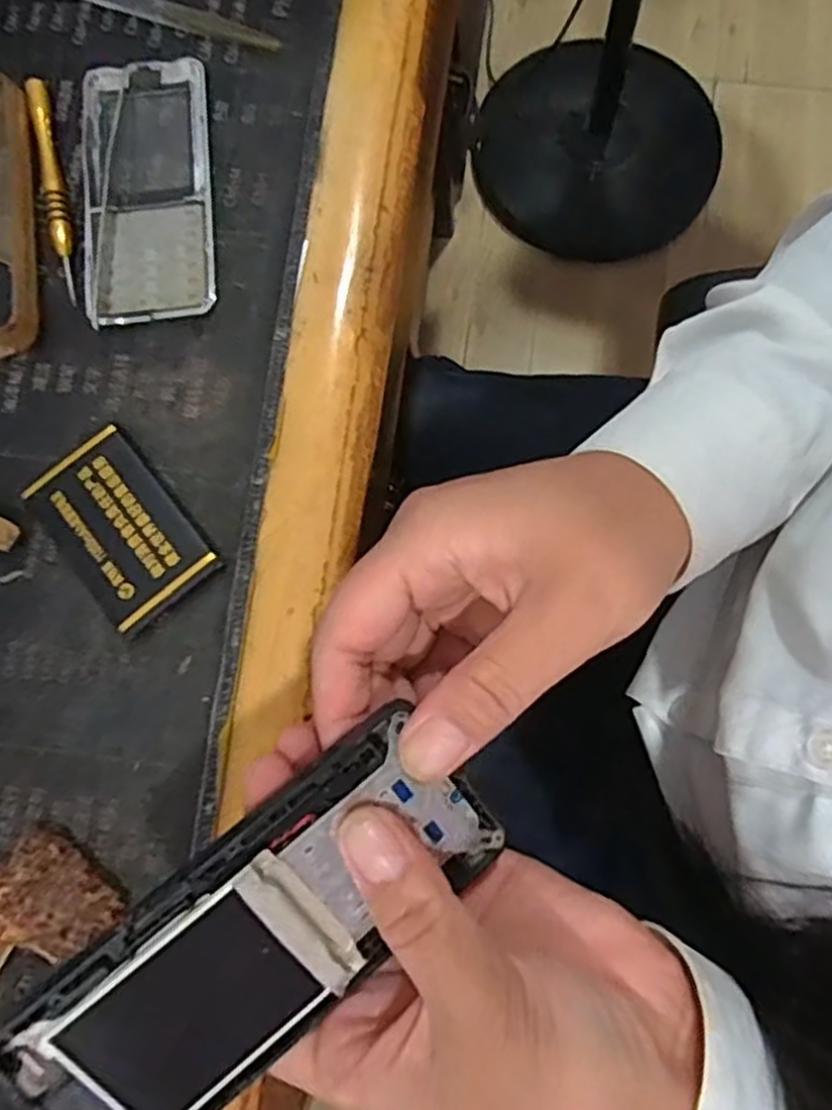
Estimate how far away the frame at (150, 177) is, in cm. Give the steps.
Edges: (139, 62), (151, 322)
True size ≈ 11.8 cm
Size in the image = √((151 - 139)² + (322 - 62)²) = 260 px
Focal length ≈ 750 px
Distance = focal length × true size / size in the image = 750 × 11.8 / 260 = 34.0 cm
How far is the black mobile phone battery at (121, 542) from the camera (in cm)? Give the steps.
Edges: (63, 458), (174, 604)
True size ≈ 7.5 cm
Size in the image = √((174 - 63)² + (604 - 458)²) = 183 px
Distance = focal length × true size / size in the image = 750 × 7.5 / 183 = 30.7 cm
